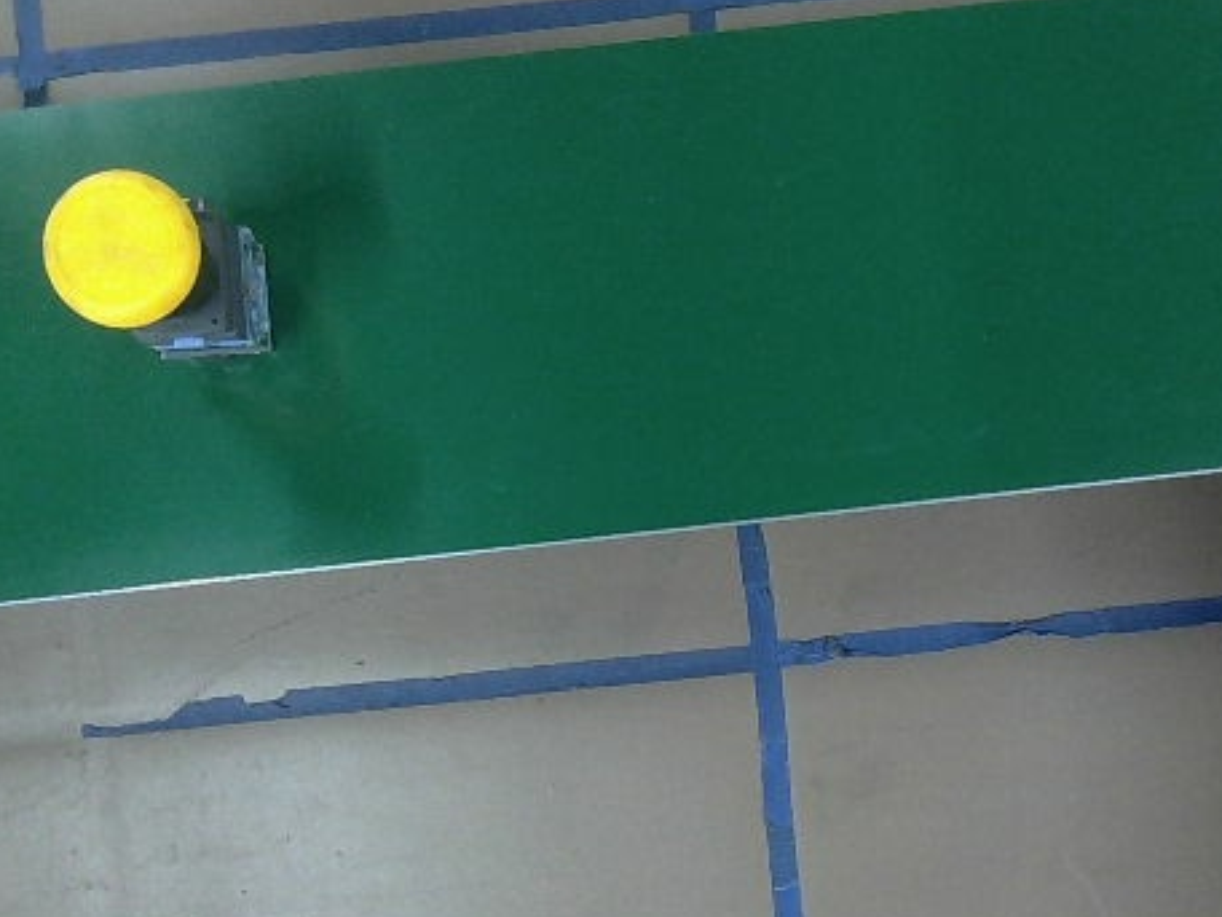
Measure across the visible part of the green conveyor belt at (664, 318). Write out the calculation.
Actual size ≈ 14.7 cm
Opposite edges: (635, 46), (687, 523)
Size in pixels = √((687 − 635)² + (523 − 46)²) = 480 px
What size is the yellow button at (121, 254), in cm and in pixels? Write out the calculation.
Actual size ≈ 4.1 cm
Opposite edges: (121, 170), (121, 328)
Size in pixels = 328 − 170 = 158 px
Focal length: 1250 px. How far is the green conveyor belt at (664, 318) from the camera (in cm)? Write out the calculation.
Depth = focal length × actual size / size in pixels = 1250 × 14.7 / 480 = 38.3 cm
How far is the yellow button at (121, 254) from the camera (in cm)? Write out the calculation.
Depth = focal length × actual size / size in pixels = 1250 × 4.1 / 158 = 32.4 cm
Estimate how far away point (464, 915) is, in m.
0.456
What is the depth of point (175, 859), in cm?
45.5
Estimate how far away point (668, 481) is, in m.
0.381
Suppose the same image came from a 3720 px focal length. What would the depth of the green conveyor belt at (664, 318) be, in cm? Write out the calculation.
Depth = focal length × actual size / size in pixels = 3720 × 14.7 / 480 = 113.9 cm
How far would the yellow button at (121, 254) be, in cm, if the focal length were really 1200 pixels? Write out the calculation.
Depth = focal length × actual size / size in pixels = 1200 × 4.1 / 158 = 31.1 cm
